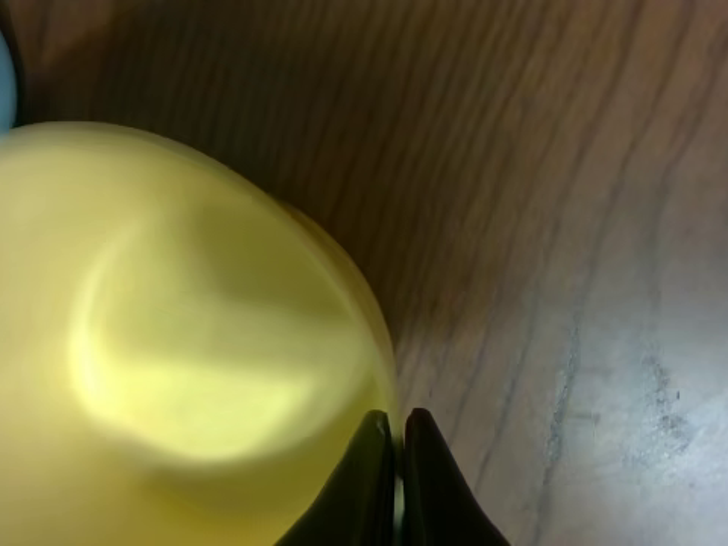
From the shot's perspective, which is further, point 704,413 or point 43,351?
point 43,351

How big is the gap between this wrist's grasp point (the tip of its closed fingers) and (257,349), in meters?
0.05

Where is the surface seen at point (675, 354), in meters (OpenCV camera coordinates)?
(0.073, 0.019, 0.110)

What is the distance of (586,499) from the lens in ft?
0.40

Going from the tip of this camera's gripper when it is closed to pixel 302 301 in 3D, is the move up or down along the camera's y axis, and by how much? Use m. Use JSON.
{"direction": "up", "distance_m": 0.027}

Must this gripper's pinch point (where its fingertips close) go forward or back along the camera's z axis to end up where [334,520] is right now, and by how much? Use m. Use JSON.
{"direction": "back", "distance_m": 0.038}

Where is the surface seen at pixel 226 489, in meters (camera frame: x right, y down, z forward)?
(-0.038, 0.060, 0.139)

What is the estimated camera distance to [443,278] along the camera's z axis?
0.12m

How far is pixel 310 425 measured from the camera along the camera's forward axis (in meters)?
0.13

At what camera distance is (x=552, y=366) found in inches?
4.62

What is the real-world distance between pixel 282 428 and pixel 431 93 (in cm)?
9.4

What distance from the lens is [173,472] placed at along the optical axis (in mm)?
142

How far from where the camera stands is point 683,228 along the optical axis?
0.342ft

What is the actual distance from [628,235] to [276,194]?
8.4 centimetres

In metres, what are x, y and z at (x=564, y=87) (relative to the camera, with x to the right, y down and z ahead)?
(0.044, -0.041, 0.105)

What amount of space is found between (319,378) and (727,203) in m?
0.10

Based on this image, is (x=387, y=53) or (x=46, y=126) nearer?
(x=387, y=53)

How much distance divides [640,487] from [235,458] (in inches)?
4.19

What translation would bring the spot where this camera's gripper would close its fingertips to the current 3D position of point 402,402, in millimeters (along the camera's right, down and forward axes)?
(5, 0, 34)

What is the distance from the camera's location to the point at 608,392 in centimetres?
11.5

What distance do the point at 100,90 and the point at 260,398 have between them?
3.59 inches

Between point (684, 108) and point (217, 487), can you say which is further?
point (217, 487)

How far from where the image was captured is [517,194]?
0.11m

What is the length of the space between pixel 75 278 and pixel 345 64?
0.296ft

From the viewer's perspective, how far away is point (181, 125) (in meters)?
0.13
